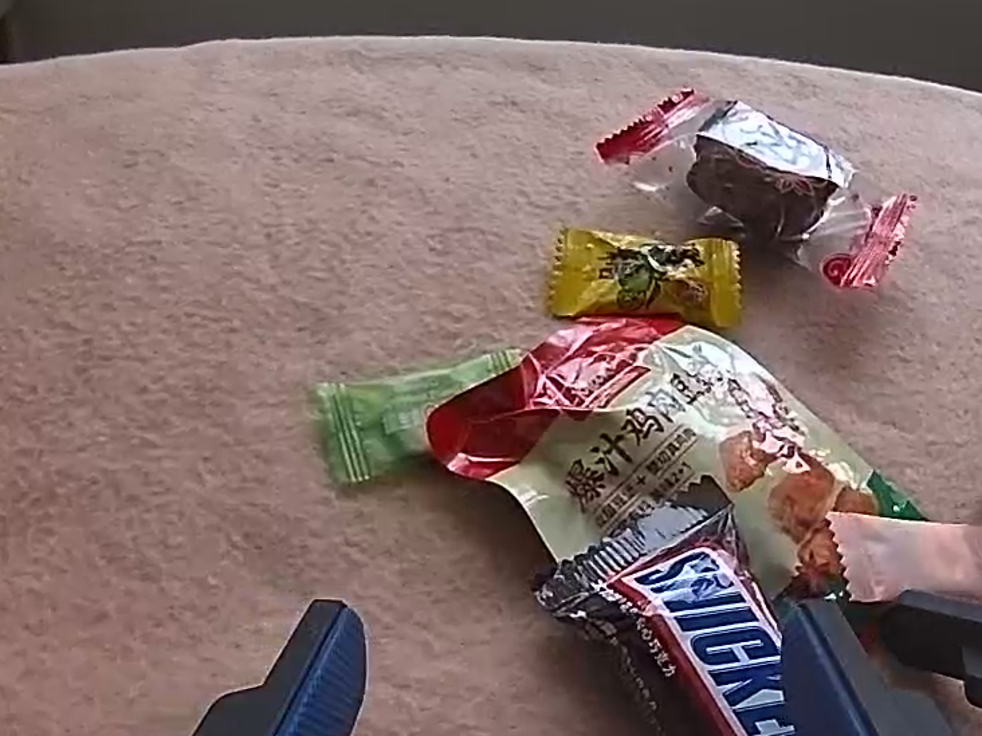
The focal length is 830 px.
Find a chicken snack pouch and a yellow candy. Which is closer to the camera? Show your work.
Chicken snack pouch: pixel (672, 448), depth ≈ 16.6 cm
Yellow candy: pixel (644, 274), depth ≈ 20.7 cm
Comparison: 16.6 < 20.7
Closer to the camera: chicken snack pouch
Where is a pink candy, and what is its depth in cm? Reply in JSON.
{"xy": [924, 559], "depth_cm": 16.5}
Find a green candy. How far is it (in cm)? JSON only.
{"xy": [392, 420], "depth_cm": 17.3}
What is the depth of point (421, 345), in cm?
19.2
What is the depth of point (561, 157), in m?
0.249
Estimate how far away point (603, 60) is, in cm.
29.2
